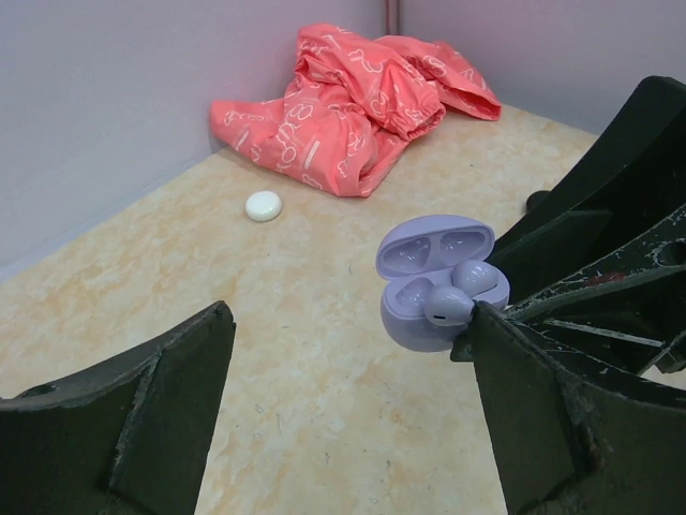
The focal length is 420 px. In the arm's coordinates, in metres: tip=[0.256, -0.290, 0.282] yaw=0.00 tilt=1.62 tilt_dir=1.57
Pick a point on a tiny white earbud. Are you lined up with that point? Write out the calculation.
Tiny white earbud: at (475, 278)
Where the gripper would land if lowered straight down: (391, 499)
Gap right in the image ~ 0.045 m
Gap up in the image ~ 0.009 m
Image right, in the arm's axes = (cos(yaw), sin(yaw)) = (cos(0.00), sin(0.00)) = (1.000, 0.000)
Image up, in the arm's axes = (-sin(yaw), cos(yaw)) = (0.000, 1.000)
Move = gap right * image right + gap up * image up = 0.045 * (1.000, 0.000) + 0.009 * (0.000, 1.000) = (0.045, 0.009) m
Goal = tip + move = (0.256, -0.290) + (0.045, 0.009) = (0.301, -0.281) m
Length of the move = sqrt(0.045**2 + 0.009**2) = 0.046 m
Lined up (within 0.02 m)? 0.046 >= 0.02, so no
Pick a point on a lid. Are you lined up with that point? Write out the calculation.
Lid: at (427, 244)
Where the gripper would land if lowered straight down: (391, 499)
Gap right in the image ~ 0.029 m
Gap up in the image ~ 0.021 m
Image right, in the arm's axes = (cos(yaw), sin(yaw)) = (cos(0.00), sin(0.00)) = (1.000, 0.000)
Image up, in the arm's axes = (-sin(yaw), cos(yaw)) = (0.000, 1.000)
Move = gap right * image right + gap up * image up = 0.029 * (1.000, 0.000) + 0.021 * (0.000, 1.000) = (0.029, 0.021) m
Goal = tip + move = (0.256, -0.290) + (0.029, 0.021) = (0.285, -0.269) m
Length of the move = sqrt(0.029**2 + 0.021**2) = 0.036 m
Lined up (within 0.02 m)? 0.036 >= 0.02, so no
